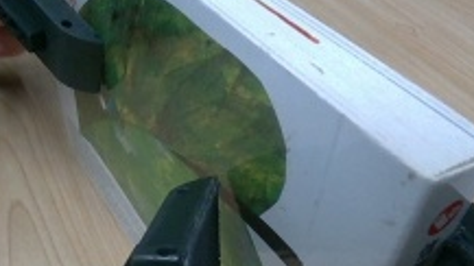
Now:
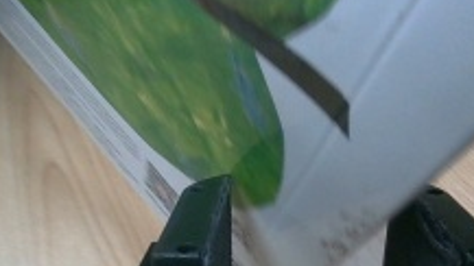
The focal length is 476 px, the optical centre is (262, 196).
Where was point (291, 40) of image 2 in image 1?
moved
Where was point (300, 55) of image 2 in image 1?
moved
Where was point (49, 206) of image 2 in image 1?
[12, 238]
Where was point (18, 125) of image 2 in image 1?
out of view
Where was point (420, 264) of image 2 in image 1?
on the gripper
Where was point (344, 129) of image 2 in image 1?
moved
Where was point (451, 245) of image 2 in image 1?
on the gripper
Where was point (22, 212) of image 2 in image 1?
out of view
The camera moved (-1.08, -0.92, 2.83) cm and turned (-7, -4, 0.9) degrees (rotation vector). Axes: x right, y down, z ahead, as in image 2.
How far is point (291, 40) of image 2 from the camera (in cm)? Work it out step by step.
In image 1: it moved, so can't triangulate
Depth by eye ≈ 8.6 cm
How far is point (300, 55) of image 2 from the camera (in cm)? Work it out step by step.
In image 1: it moved, so can't triangulate
Depth by eye ≈ 8.7 cm
